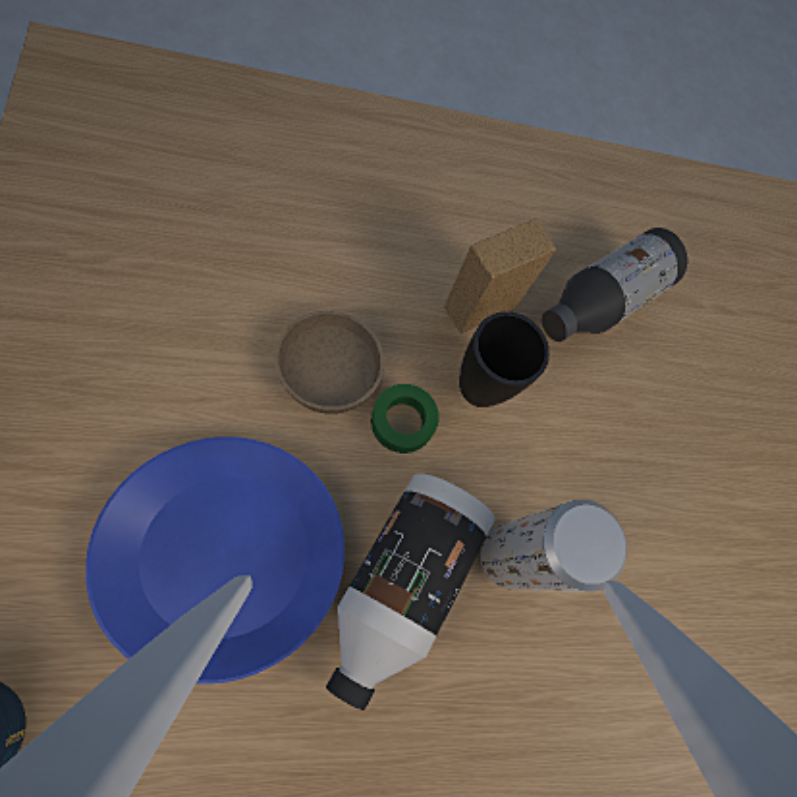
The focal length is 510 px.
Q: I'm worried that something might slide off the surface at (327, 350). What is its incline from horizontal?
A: 0 degrees
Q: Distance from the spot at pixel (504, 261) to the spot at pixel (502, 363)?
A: 90 mm
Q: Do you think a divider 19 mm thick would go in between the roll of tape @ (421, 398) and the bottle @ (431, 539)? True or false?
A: true
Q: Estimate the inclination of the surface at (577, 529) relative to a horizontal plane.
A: 0 degrees
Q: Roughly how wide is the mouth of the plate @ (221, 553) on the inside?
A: 164 mm
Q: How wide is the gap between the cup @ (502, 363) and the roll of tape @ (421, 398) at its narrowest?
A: 27 mm
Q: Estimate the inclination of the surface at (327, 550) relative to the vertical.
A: 55 degrees
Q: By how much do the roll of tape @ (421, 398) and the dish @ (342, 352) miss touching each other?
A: 5 mm
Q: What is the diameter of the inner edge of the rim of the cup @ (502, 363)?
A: 52 mm
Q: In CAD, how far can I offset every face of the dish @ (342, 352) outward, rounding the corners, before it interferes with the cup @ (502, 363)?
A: 63 mm
